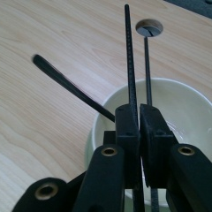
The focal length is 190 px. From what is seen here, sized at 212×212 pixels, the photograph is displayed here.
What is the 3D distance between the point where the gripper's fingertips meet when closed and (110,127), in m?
0.09

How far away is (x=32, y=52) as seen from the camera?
332 mm

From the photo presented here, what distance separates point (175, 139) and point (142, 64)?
0.783 ft

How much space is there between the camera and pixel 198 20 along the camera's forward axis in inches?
13.35

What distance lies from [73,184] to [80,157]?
0.580 feet

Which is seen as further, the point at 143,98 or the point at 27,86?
the point at 27,86

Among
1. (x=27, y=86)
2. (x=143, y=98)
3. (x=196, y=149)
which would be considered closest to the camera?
(x=196, y=149)

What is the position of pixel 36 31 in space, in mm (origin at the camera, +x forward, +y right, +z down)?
(358, -126, -136)

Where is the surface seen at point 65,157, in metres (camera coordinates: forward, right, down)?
(0.238, -0.048, 0.063)

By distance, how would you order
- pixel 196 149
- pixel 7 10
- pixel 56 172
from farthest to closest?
pixel 7 10 → pixel 56 172 → pixel 196 149

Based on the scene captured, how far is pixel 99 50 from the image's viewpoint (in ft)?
1.05

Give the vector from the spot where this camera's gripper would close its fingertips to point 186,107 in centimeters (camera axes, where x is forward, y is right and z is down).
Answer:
(8.8, 7.0, -0.5)

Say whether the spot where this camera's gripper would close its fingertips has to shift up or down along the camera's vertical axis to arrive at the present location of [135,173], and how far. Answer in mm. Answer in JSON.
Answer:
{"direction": "down", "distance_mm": 21}

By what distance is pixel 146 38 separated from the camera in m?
0.33

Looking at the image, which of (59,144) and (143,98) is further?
(59,144)

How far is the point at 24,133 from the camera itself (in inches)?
10.20

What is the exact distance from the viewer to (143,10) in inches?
14.37

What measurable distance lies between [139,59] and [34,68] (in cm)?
16.7

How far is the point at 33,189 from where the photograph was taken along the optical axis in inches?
2.29

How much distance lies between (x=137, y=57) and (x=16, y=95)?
0.19m

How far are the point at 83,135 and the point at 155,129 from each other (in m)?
0.18

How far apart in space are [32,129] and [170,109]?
17.9 cm

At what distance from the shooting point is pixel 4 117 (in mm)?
273

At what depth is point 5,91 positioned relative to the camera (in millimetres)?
296

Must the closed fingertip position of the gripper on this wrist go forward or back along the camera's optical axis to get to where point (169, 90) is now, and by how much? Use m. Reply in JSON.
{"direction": "forward", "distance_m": 0.088}

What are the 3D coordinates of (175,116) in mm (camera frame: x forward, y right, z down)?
(216, 80, 13)

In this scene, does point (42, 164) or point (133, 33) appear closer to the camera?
point (42, 164)
